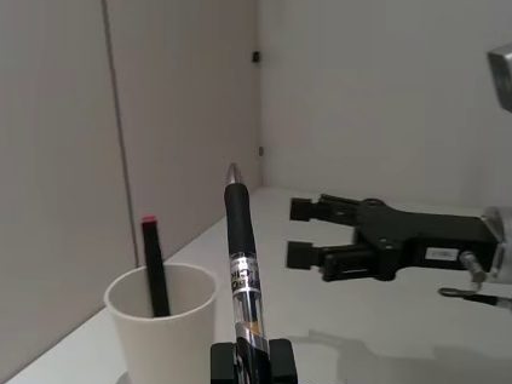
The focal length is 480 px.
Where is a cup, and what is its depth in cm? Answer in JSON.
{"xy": [165, 349], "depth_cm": 34.3}
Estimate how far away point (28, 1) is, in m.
0.424
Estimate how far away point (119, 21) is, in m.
0.533
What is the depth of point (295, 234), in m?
0.756
